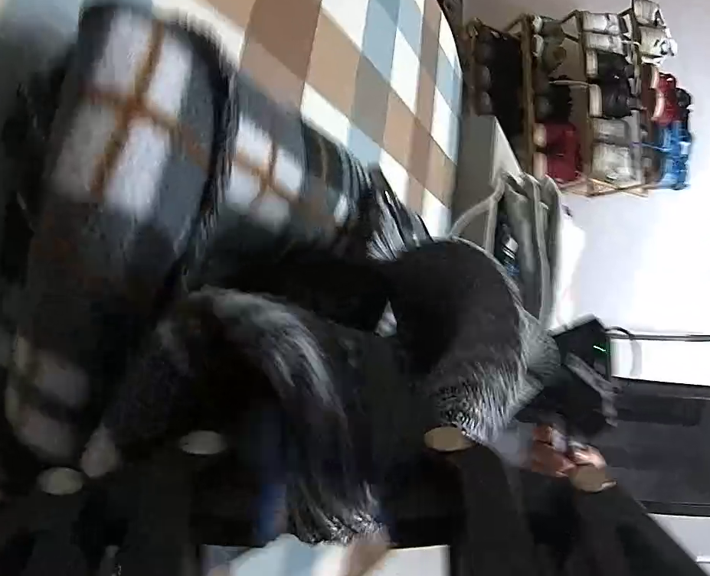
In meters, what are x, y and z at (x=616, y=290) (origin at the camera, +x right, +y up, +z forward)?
(0.930, -0.031, 1.484)

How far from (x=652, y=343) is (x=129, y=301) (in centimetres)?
171.4

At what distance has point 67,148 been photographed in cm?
9.4

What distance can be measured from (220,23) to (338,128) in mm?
133

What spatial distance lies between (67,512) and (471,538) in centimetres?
6.3

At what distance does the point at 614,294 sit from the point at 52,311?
170.9 cm

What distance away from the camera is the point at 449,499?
7.6 cm

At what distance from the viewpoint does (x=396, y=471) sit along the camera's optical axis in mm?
84

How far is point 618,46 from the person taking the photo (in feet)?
4.241

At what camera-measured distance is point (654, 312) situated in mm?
1435

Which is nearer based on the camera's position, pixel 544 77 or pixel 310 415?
pixel 310 415

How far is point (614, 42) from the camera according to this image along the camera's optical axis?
1.295 metres

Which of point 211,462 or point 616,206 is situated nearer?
point 211,462

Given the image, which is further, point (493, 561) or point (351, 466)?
point (351, 466)

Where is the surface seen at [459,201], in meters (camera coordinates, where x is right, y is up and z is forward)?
(0.138, 0.111, 0.601)

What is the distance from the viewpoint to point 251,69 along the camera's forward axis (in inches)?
9.17

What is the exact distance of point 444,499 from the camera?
3.02 inches
